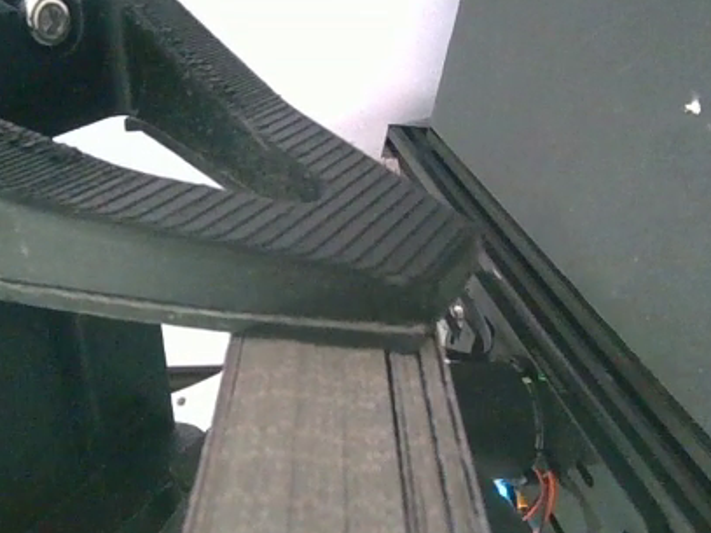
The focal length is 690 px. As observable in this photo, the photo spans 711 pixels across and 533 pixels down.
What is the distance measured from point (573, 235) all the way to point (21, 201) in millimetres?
337

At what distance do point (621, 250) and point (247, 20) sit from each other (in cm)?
35.1

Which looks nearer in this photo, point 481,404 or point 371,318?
point 371,318

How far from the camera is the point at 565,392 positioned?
0.348m

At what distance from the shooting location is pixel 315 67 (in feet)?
1.871

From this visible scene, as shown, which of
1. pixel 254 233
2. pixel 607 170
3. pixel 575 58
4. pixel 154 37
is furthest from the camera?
pixel 575 58

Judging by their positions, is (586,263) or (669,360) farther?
(586,263)

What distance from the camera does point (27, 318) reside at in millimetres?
103

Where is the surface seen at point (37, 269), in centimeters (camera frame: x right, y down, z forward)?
(-2.9, 0.0, 6.2)

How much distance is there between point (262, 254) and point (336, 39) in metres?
0.534

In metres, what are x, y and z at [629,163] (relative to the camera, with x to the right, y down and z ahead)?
(0.128, -0.049, 0.323)

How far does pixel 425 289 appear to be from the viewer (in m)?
0.061

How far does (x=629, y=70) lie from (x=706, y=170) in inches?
2.71

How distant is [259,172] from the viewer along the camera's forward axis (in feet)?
0.261

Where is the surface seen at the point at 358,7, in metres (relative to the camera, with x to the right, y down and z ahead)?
(0.003, -0.213, 0.549)

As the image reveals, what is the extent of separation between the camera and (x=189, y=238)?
2.35 inches

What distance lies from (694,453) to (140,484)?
247 millimetres

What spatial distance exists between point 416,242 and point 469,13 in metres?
0.456

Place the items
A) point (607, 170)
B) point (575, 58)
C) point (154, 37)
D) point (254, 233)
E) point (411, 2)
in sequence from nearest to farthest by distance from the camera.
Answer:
1. point (254, 233)
2. point (154, 37)
3. point (607, 170)
4. point (575, 58)
5. point (411, 2)

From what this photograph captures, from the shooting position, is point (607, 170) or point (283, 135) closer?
point (283, 135)

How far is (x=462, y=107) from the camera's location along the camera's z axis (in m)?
0.487

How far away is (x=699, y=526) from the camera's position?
64 mm

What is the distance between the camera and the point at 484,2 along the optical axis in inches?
17.92
